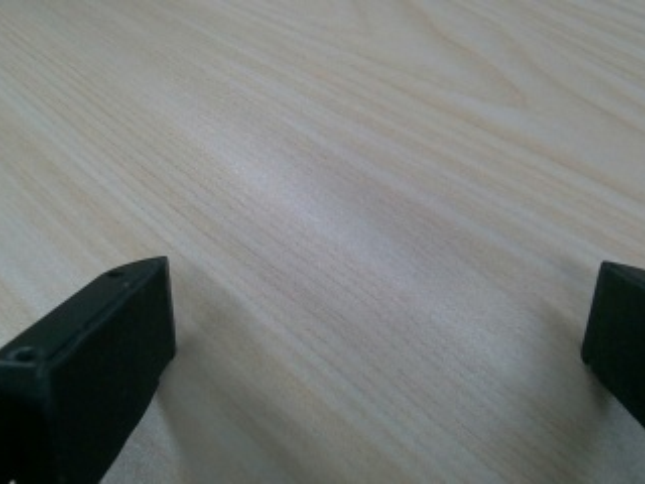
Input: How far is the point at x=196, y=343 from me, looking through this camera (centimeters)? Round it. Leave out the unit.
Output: 10
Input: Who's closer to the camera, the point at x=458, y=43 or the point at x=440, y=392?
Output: point at x=440, y=392
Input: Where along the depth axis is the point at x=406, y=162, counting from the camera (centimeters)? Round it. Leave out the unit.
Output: 12
